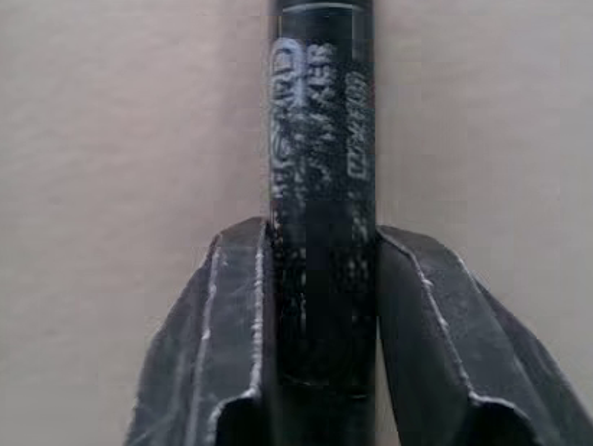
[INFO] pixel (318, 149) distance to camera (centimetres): 8.8
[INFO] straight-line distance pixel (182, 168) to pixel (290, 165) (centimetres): 2.6
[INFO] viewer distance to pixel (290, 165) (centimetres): 8.9
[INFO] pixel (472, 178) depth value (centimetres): 10.9
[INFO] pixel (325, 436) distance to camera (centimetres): 9.2
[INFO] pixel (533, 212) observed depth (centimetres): 11.1
